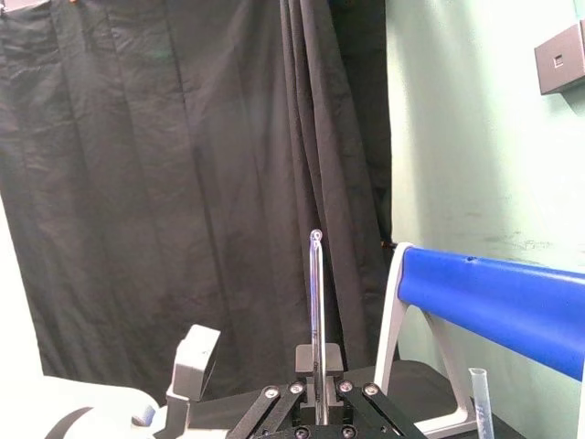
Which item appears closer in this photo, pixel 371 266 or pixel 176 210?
pixel 371 266

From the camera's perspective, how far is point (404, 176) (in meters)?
1.264

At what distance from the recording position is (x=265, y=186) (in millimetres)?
1154

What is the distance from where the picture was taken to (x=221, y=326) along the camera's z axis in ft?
3.866

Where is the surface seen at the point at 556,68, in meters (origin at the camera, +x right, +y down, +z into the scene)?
(0.437, -0.264, 0.600)

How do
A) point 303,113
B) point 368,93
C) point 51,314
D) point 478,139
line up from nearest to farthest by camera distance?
point 478,139 < point 303,113 < point 368,93 < point 51,314

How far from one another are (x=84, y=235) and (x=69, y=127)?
1.193 ft

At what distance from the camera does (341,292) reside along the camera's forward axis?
882 mm

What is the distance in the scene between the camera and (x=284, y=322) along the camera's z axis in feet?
3.729

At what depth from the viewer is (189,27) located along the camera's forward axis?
115.3 cm

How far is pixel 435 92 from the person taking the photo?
1.003 metres

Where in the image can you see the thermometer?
(316, 293)

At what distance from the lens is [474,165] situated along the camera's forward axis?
89.2cm

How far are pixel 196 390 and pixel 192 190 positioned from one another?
967 mm

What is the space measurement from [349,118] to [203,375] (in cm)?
75.9

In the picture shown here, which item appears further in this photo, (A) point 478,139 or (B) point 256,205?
(B) point 256,205

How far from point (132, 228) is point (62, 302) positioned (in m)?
0.358

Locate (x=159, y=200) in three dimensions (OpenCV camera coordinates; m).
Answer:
(-0.447, -0.081, 1.177)
